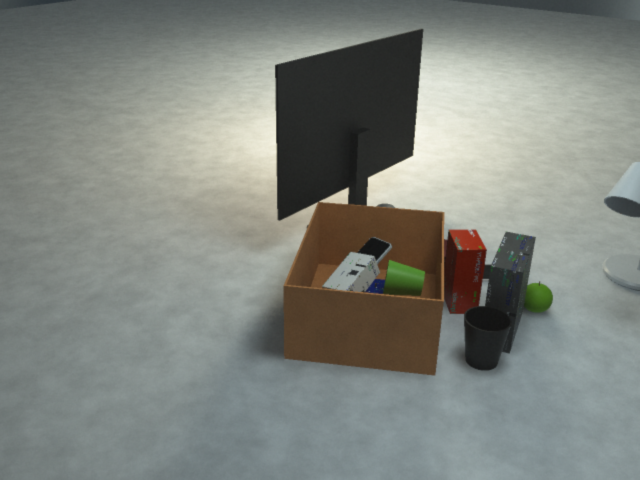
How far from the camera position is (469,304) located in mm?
1520

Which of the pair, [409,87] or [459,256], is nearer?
[459,256]

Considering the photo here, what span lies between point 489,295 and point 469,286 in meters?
0.135

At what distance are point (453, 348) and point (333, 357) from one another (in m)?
0.256

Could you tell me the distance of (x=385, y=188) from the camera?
217.3cm

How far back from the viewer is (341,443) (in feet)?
3.833

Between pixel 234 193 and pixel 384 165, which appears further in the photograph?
pixel 234 193

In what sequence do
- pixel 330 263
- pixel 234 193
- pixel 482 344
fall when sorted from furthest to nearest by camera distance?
pixel 234 193
pixel 330 263
pixel 482 344

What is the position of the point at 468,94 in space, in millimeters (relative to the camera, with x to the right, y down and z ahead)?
(692, -678, 3198)

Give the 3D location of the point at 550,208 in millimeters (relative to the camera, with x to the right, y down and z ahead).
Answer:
(689, -94, 2053)

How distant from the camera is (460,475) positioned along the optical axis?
1108mm

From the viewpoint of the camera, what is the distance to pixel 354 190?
72.46 inches

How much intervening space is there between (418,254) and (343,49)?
20.75 inches

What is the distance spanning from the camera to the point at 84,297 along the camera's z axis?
157.1cm

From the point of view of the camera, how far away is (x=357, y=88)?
5.739 feet

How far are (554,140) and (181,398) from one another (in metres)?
1.899

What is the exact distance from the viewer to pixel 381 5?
222.32 inches
